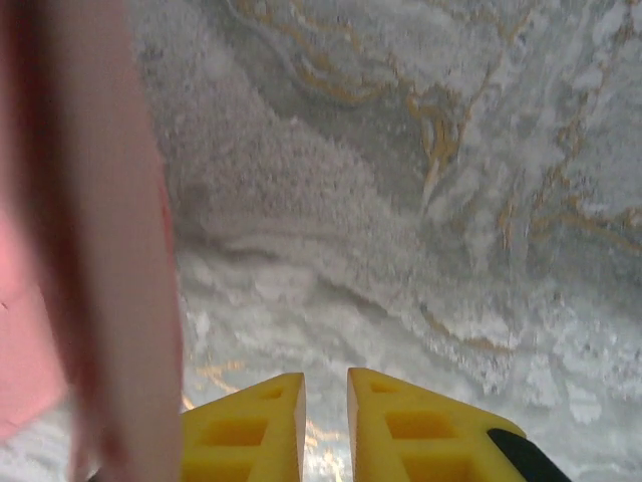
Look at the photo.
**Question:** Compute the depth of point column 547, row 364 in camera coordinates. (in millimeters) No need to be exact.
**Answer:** Roughly 150 mm from the viewpoint.

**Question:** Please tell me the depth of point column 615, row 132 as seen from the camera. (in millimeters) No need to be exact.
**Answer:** Approximately 150 mm.

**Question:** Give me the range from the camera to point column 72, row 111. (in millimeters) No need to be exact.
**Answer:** It's roughly 162 mm from the lens.

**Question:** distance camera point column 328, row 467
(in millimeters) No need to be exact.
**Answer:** I'd estimate 155 mm.

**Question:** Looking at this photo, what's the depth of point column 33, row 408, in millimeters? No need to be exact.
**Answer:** Estimated at 161 mm.

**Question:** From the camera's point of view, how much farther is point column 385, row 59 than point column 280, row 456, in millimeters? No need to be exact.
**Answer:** 97 mm, approximately.

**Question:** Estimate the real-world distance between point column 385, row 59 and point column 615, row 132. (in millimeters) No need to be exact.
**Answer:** I get 93 mm.

